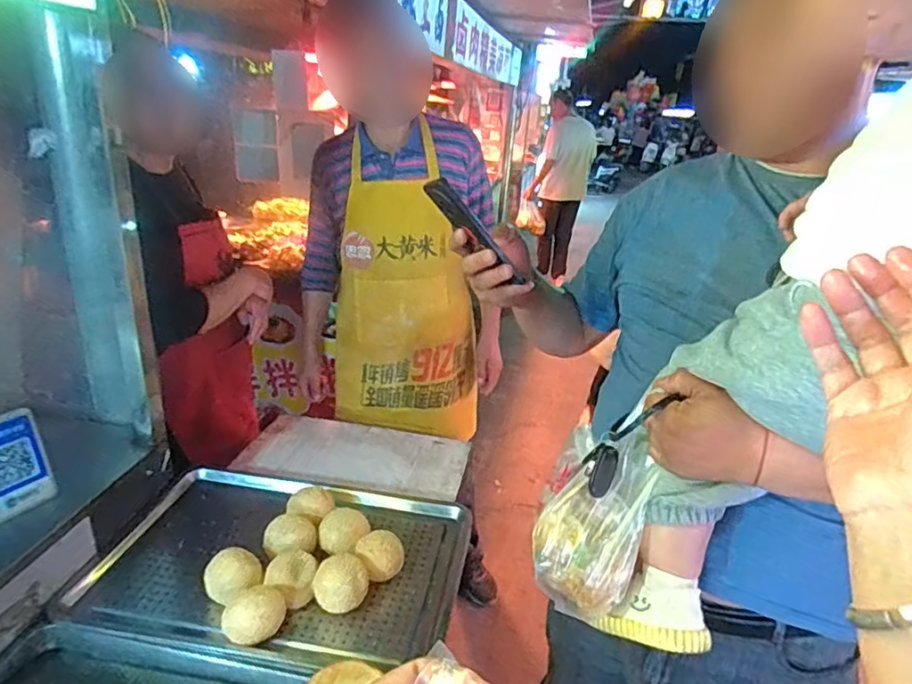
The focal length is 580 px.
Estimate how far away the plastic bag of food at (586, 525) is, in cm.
67.4
